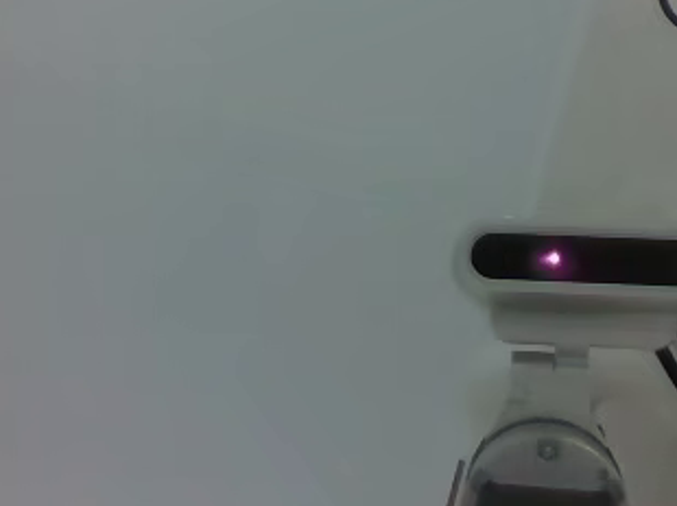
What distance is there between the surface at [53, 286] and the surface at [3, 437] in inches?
About 4.1 inches.
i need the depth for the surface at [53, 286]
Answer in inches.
About 34.8 inches.
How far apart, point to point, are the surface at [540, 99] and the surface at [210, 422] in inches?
About 11.7 inches.
